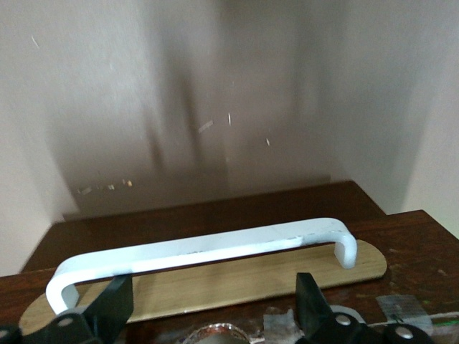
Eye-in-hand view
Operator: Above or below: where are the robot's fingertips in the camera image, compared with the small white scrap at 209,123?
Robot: below
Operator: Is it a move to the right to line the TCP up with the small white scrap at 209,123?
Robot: no
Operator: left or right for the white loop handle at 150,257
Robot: left
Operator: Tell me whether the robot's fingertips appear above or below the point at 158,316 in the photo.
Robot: above
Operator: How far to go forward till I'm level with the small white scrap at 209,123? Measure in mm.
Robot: ~113 millimeters
